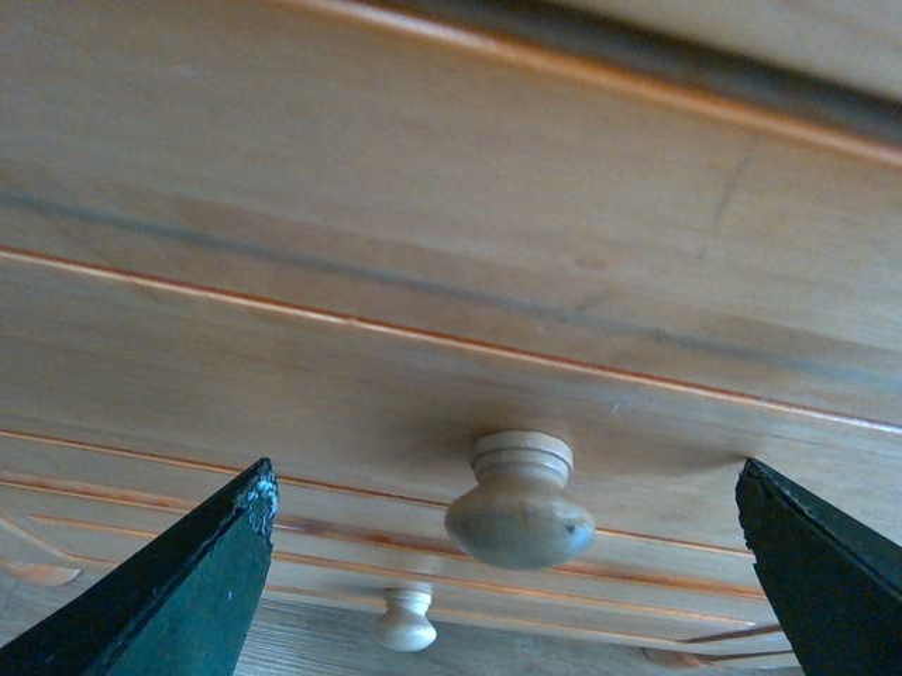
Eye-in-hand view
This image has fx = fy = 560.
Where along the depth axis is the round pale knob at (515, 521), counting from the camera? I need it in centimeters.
8.7
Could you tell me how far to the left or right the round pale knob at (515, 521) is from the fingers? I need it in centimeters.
0.2 to the right
